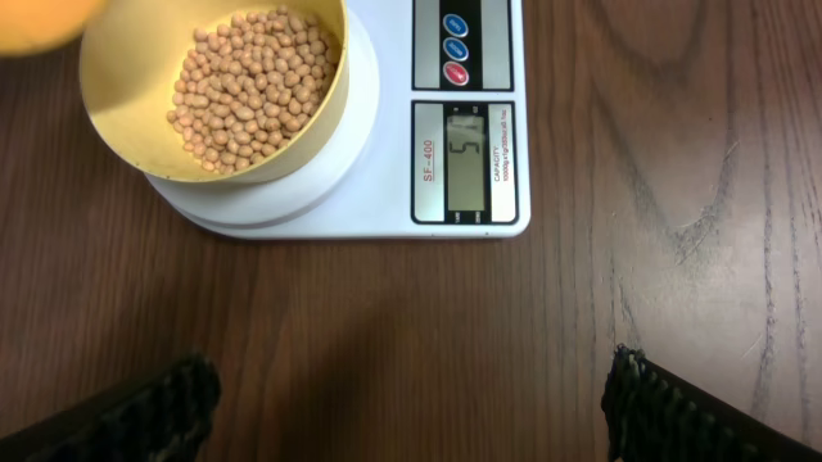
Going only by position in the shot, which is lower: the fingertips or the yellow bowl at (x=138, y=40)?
the fingertips

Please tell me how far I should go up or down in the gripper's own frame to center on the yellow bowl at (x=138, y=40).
up 0.07m

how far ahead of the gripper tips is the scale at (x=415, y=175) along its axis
0.14m

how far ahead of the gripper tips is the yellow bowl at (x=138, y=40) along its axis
0.14m

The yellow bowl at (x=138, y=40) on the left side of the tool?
yes

